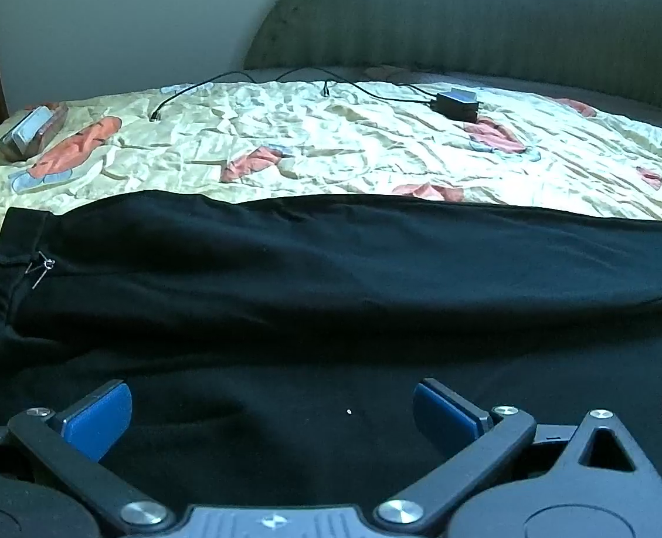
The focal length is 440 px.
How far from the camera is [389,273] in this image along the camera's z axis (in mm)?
293

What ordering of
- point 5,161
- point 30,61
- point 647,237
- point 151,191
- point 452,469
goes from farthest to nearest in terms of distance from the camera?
1. point 30,61
2. point 5,161
3. point 647,237
4. point 151,191
5. point 452,469

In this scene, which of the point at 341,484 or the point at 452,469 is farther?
the point at 341,484

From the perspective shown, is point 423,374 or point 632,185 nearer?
point 423,374

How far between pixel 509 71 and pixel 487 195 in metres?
1.024

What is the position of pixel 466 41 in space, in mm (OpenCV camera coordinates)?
(413, -656, 1122)

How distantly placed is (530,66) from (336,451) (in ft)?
4.572

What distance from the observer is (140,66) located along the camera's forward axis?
1036 mm

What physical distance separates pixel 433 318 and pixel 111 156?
422 millimetres

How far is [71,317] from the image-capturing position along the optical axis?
236mm

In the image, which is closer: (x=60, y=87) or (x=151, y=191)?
(x=151, y=191)

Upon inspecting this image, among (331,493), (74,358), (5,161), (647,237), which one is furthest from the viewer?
(5,161)

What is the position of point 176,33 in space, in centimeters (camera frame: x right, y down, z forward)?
(-39.5, -63.9, 100.8)

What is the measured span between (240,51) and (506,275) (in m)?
1.034

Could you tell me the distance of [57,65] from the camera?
967 millimetres

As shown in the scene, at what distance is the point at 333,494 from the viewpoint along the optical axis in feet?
0.576

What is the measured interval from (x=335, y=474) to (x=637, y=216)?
0.466 m

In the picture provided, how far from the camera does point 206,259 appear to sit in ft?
0.942

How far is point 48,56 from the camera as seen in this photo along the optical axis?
94.4 centimetres

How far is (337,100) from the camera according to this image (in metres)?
0.677

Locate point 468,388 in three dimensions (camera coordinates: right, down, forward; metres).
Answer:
(0.077, 0.065, 0.229)

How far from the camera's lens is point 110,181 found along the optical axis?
42.1 cm

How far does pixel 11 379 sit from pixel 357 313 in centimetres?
21.0
